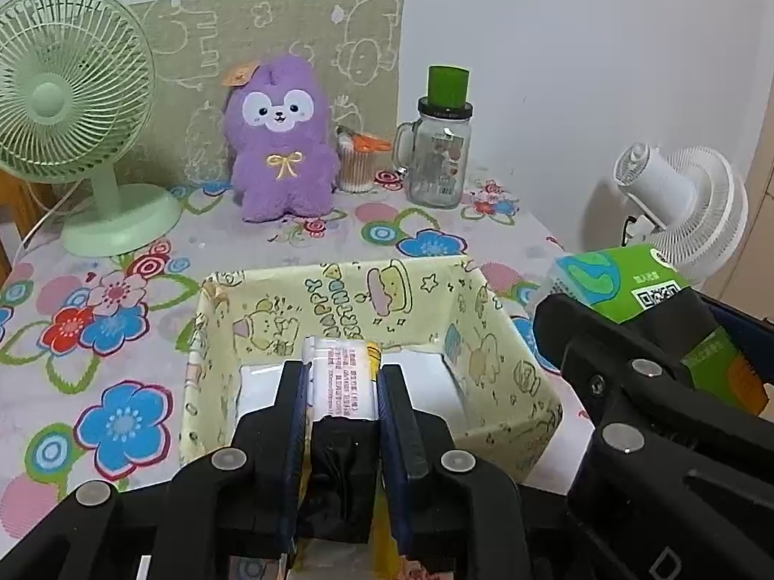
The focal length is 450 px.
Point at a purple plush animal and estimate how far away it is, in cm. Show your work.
Pixel: (287, 164)
Edge pixels: (233, 146), (327, 131)
Size in pixels = sqrt((327 - 233)^2 + (146 - 131)^2) = 95 px
True size: about 12.1 cm
Distance from the camera = focal length * true size / size in pixels = 450 * 12.1 / 95 = 57.3 cm
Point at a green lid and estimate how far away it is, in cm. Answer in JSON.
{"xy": [447, 80], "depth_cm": 49.8}
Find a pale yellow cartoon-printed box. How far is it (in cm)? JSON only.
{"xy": [431, 304], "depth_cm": 32.8}
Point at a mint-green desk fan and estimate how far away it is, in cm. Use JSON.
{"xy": [58, 70], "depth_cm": 32.4}
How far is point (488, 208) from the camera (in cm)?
58.6
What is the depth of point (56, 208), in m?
0.589
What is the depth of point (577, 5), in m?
0.578
